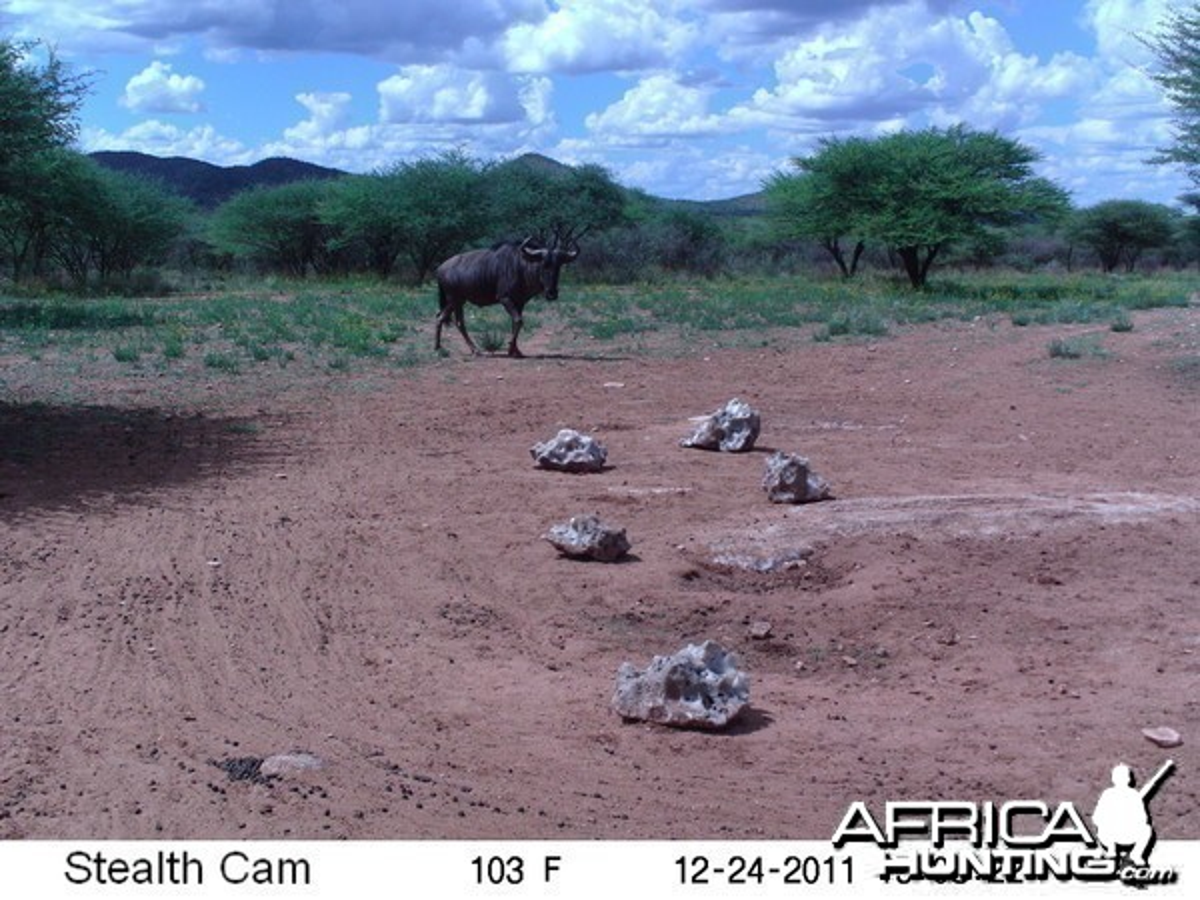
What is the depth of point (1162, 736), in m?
5.770
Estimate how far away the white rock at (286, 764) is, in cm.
557.8
